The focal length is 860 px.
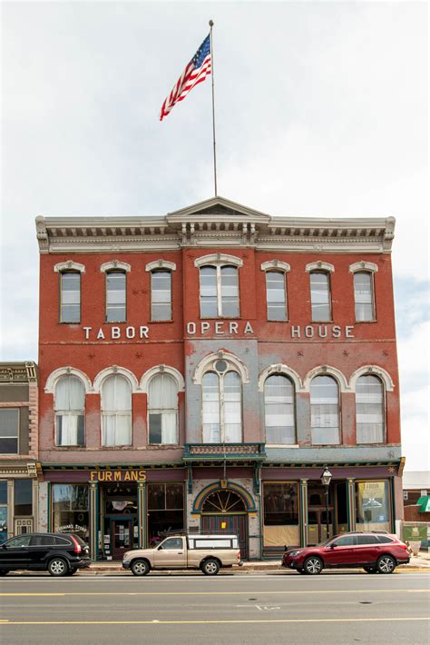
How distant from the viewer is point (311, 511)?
119 ft

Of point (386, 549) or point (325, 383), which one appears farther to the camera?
point (325, 383)

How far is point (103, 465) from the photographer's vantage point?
3538 cm

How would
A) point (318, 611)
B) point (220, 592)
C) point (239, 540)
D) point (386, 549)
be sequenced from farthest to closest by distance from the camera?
point (239, 540) → point (386, 549) → point (220, 592) → point (318, 611)

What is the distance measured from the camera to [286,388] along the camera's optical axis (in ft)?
121

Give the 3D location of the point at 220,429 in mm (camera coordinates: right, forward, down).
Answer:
(245, 35750, 4422)

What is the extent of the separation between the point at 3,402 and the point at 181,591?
15.9 meters

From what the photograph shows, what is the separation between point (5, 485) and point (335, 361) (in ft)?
48.5

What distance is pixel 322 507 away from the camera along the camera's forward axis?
3634 centimetres

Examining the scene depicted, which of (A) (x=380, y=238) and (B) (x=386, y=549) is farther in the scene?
(A) (x=380, y=238)

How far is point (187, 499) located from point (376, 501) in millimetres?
8076

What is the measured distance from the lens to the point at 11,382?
35875mm

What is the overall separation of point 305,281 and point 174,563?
14.3 m

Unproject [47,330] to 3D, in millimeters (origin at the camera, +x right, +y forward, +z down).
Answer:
(-7125, 36688, 328)

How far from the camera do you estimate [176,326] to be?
36906 mm

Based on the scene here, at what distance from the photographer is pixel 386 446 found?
3662cm

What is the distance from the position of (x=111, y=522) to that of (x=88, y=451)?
311 cm

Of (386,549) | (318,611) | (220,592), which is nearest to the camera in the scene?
(318,611)

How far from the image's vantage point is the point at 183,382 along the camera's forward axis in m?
36.3

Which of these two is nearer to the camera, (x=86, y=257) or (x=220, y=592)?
(x=220, y=592)

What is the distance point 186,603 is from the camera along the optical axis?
19.9 meters

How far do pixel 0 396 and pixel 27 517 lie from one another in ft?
16.6

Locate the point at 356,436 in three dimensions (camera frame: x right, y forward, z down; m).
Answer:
(6.00, 36.66, 4.84)
